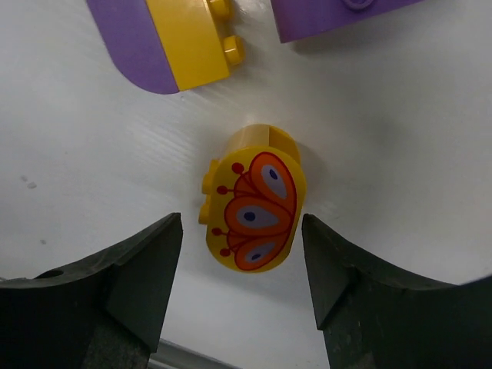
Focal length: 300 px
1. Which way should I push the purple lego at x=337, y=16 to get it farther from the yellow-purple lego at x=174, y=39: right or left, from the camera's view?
Right.
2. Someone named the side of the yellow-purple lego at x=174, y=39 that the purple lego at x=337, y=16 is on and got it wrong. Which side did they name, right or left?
Left.
